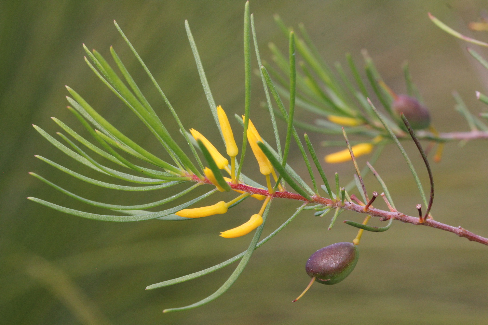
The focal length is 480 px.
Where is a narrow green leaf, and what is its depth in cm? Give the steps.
Pixel: (122, 217)
Edges: (29, 199), (216, 190)
Size in pixels = sqrt((216 - 29)^2 + (199 - 190)^2) = 187 px
True size: about 4.1 cm
Distance = focal length * true size / size in pixels = 480 * 4.1 / 187 = 10.5 cm
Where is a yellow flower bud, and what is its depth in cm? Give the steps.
Pixel: (227, 132)
Edges: (218, 105), (234, 156)
Size in pixels = sqrt((234 - 218)^2 + (156 - 105)^2) = 53 px
True size: about 1.2 cm
Distance = focal length * true size / size in pixels = 480 * 1.2 / 53 = 10.9 cm
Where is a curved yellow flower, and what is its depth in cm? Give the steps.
Pixel: (204, 211)
Edges: (174, 214), (226, 207)
Size in pixels = sqrt((226 - 174)^2 + (214 - 207)^2) = 52 px
True size: about 1.2 cm
Distance = focal length * true size / size in pixels = 480 * 1.2 / 52 = 11.1 cm
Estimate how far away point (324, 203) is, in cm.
11.4
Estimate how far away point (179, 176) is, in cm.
11.3
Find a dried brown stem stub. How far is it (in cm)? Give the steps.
Pixel: (424, 161)
Edges: (402, 113), (426, 218)
Size in pixels = sqrt((426 - 402)^2 + (218 - 113)^2) = 108 px
True size: about 2.3 cm
Distance = focal length * true size / size in pixels = 480 * 2.3 / 108 = 10.2 cm
